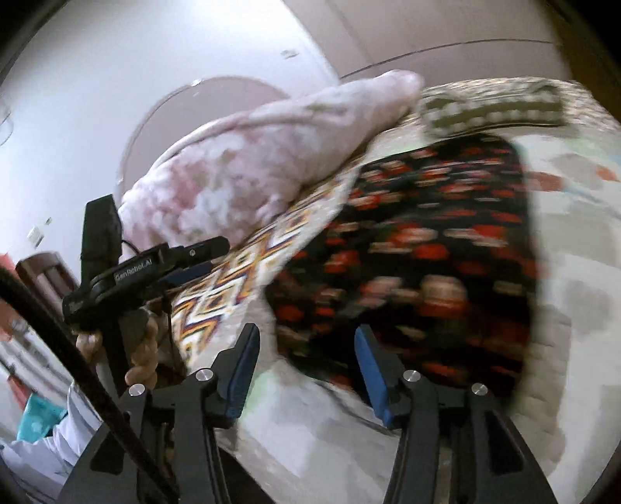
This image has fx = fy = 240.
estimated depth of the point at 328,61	1.686m
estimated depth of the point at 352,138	0.601m
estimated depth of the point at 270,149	0.508m
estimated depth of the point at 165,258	0.159m
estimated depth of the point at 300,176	0.580m
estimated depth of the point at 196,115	1.055m
